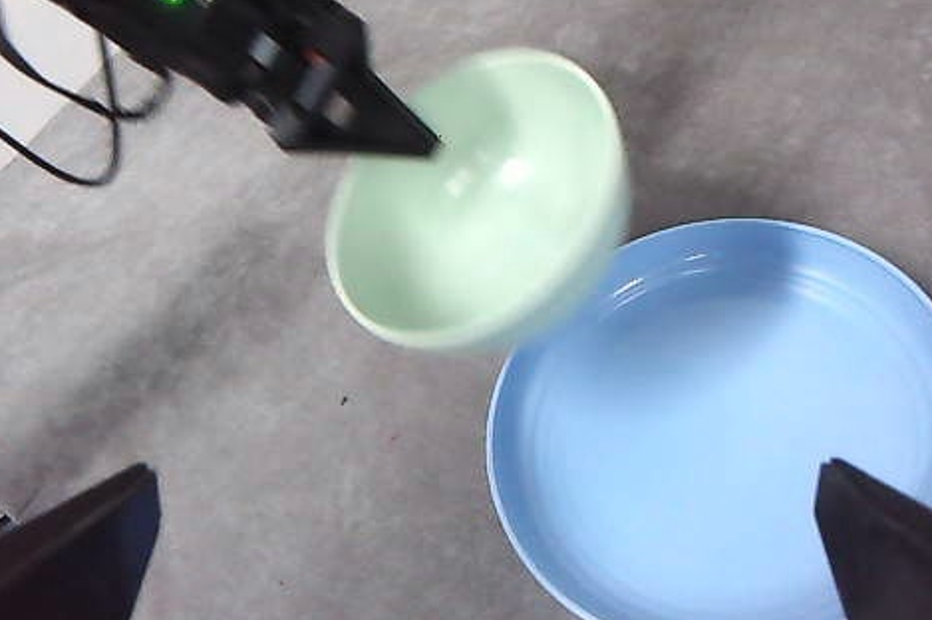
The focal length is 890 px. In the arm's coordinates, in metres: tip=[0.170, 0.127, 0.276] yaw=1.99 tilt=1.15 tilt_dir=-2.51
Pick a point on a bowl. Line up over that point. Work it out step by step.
Bowl: pixel (475, 199)
Where the gripper would land: below the picture
Error right in the picture ≈ -0.086 m
Error up in the picture ≈ 0.263 m
Picture right, in the arm's axes = (cos(yaw), sin(yaw)) = (cos(1.99), sin(1.99)) = (-0.407, 0.913)
Picture up, in the arm's axes = (-sin(yaw), cos(yaw)) = (-0.913, -0.407)
Move = error right × picture right + error up × picture up = -0.086 × (-0.407, 0.913) + 0.263 × (-0.913, -0.407) = (-0.205, -0.186) m
Goal = tip + move = (0.170, 0.127) + (-0.205, -0.186) = (-0.035, -0.059) m
Length of the move = √((-0.205)² + (-0.186)²) = 0.277 m
Already lined up (within 0.02 m)? 0.277 ≥ 0.02, so no
